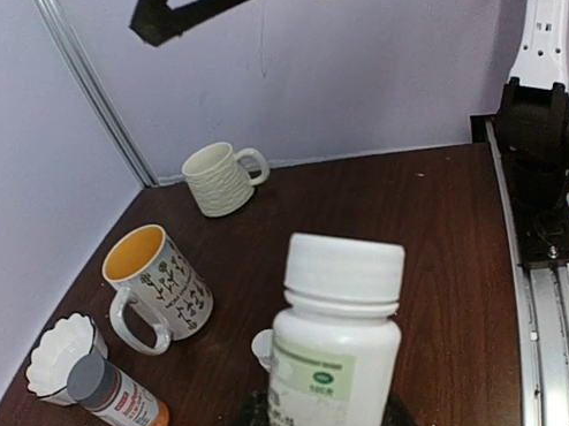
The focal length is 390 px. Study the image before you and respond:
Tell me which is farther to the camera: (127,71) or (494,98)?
(127,71)

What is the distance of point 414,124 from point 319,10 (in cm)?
24.0

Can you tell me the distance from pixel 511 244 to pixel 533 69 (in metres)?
0.19

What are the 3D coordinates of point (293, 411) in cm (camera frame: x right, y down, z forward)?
(0.1, 4.1, 7.3)

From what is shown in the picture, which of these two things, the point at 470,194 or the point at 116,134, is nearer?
the point at 470,194

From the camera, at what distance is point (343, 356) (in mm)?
72

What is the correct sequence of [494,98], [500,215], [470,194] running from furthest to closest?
1. [494,98]
2. [470,194]
3. [500,215]

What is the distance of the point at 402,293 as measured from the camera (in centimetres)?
38.4

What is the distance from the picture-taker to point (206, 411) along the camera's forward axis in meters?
0.36

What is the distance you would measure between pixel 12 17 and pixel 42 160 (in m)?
0.30

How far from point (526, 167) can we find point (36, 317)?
0.79 m

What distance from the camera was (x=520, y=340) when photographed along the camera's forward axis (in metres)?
0.29

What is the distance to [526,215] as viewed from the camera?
375mm

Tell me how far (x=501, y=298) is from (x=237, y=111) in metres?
0.55

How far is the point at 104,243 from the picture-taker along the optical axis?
721 mm

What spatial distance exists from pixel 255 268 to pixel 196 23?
389 mm

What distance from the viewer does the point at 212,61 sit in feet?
2.12

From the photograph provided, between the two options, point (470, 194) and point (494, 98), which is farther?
point (494, 98)

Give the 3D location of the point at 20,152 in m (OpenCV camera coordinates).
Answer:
(-0.497, -0.110, 0.608)

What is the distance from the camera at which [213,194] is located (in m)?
0.60

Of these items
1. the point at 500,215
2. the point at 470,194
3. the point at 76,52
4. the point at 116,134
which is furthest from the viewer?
the point at 116,134

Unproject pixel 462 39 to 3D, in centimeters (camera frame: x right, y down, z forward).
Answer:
(25.6, -25.5, 48.6)

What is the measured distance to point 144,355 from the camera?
451 millimetres
